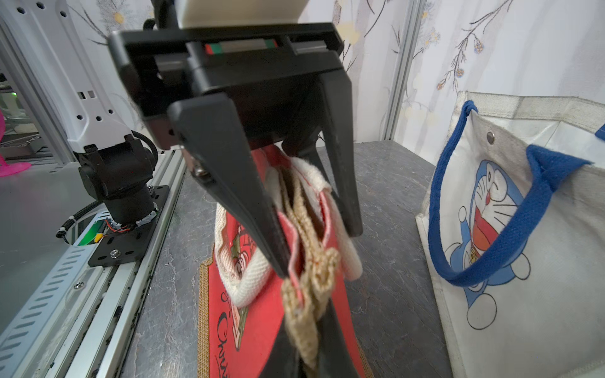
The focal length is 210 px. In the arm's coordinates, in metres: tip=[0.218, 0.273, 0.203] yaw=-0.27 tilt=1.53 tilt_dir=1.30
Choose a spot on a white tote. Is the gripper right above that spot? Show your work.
White tote: at (511, 219)
Spot straight below the gripper: below the image
Error right in the image ~ 0.156 m
Error up in the image ~ 0.074 m
Image right, in the arm's axes = (cos(yaw), sin(yaw)) = (cos(-0.27), sin(-0.27)) = (0.964, -0.267)
Image up, in the arm's axes = (-sin(yaw), cos(yaw)) = (0.267, 0.964)
Move = error right * image right + error up * image up = 0.156 * (0.964, -0.267) + 0.074 * (0.267, 0.964) = (0.170, 0.030) m
New position = tip + move = (0.218, 0.273) + (0.170, 0.030) = (0.388, 0.303) m
Length of the move = sqrt(0.170**2 + 0.030**2) = 0.173 m
Lined up (within 0.02 m)? 0.173 >= 0.02, so no
